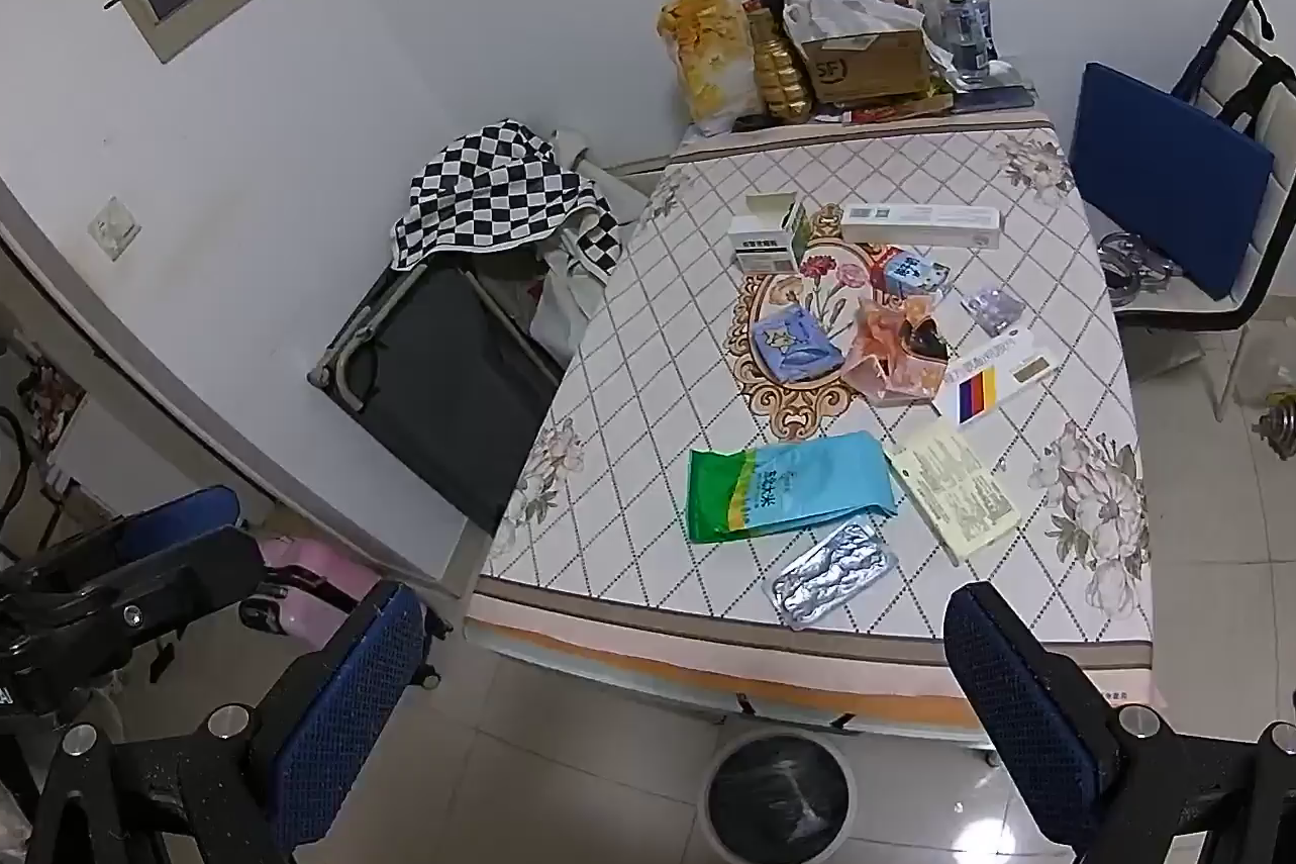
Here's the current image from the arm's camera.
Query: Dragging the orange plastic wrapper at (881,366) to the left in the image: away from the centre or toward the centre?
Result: Toward the centre
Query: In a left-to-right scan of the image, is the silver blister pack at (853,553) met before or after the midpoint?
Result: After
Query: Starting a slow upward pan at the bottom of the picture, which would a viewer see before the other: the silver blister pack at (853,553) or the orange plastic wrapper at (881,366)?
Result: The silver blister pack
